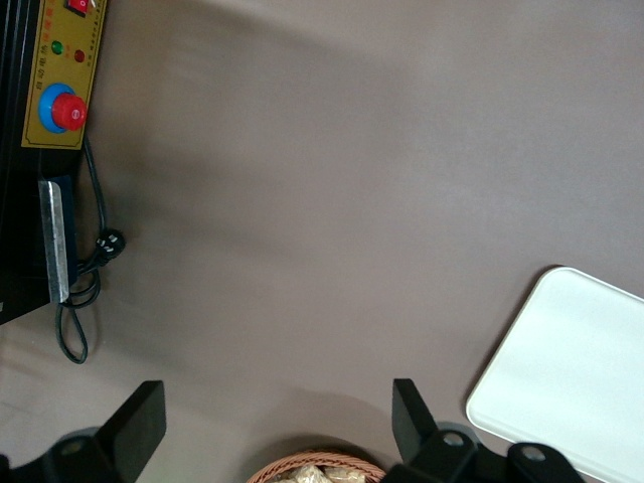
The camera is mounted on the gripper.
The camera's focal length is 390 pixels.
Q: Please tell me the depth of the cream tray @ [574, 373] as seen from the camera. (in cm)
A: 53.3 cm.
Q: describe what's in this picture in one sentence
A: A wrist-camera view of a beige surface with a black control box and its coiled cable at the left, a white rounded tray at the right, a wicker basket with wrapped items at the bottom, and black gripper fingers in the foreground.
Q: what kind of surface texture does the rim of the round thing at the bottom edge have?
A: It has a brown woven, wicker-like texture.
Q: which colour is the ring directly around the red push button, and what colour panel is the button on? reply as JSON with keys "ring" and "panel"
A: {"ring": "blue", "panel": "yellow"}
